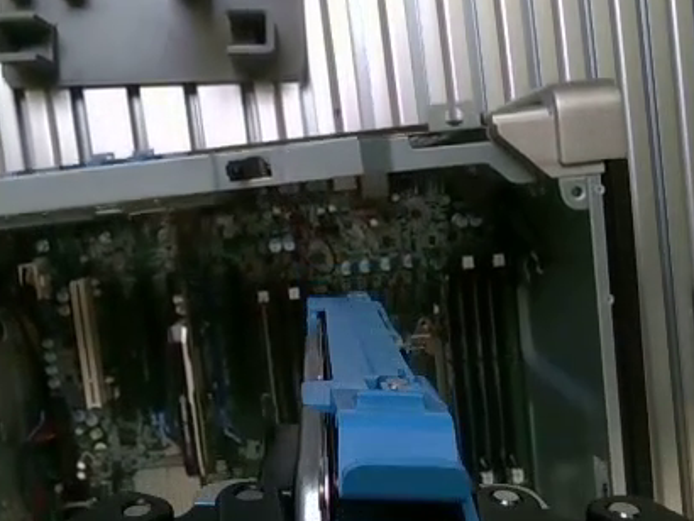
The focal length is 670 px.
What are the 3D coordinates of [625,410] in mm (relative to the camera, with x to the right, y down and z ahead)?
(137, 74, 339)

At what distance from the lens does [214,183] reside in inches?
11.61

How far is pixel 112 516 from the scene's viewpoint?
104mm

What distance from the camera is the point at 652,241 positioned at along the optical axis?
0.491 metres

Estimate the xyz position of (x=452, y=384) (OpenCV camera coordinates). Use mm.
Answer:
(72, 86, 470)

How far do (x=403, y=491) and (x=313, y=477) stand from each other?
0.018m

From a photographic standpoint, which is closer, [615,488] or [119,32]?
[615,488]

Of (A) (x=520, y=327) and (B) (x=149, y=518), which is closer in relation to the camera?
(B) (x=149, y=518)

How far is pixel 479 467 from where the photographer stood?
1.547ft

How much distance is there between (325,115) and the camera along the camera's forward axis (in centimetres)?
46.2

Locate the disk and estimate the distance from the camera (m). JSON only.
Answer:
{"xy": [376, 428], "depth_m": 0.116}

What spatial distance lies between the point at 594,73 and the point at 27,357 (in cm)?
43.4

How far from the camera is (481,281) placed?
0.465m

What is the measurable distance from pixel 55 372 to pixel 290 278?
17.3 cm

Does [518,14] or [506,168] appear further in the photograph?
[518,14]

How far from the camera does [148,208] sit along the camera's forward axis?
0.387 metres

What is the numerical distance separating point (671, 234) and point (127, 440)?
410mm

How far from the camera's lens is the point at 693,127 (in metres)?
0.483
